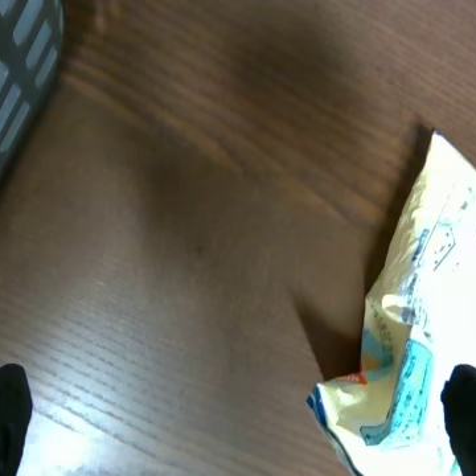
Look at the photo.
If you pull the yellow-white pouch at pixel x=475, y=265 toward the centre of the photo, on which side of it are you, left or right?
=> left
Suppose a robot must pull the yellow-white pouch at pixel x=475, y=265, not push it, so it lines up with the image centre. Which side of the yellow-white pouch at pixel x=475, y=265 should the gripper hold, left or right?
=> left
